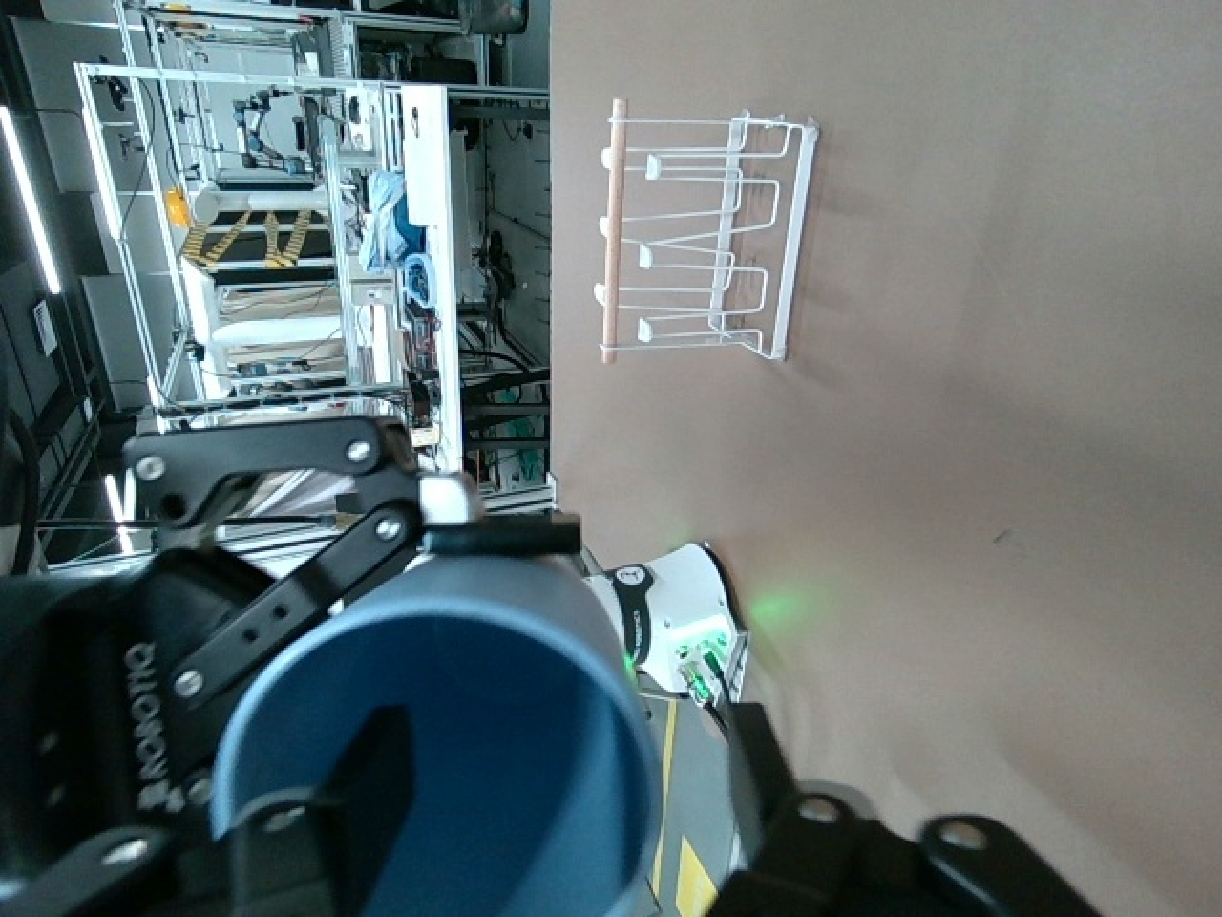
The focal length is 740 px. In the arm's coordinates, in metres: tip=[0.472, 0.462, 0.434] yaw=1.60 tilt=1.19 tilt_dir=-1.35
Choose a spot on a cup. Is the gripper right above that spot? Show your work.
Cup: at (442, 767)
Where the gripper would land: (612, 718)
Gap right in the picture ≈ -0.022 m
Gap up in the picture ≈ -0.017 m
Picture right, in the arm's axes = (cos(yaw), sin(yaw)) = (cos(1.60), sin(1.60)) = (-0.029, 1.000)
Picture up, in the arm's axes = (-sin(yaw), cos(yaw)) = (-1.000, -0.029)
Move = gap right · picture right + gap up · picture up = -0.022 · (-0.029, 1.000) + (-0.017) · (-1.000, -0.029) = (0.018, -0.022) m
New position = tip + move = (0.472, 0.462) + (0.018, -0.022) = (0.490, 0.440) m
Length of the move = √(0.018² + (-0.022)²) = 0.028 m
Lined up (within 0.02 m)? 0.028 ≥ 0.02, so no
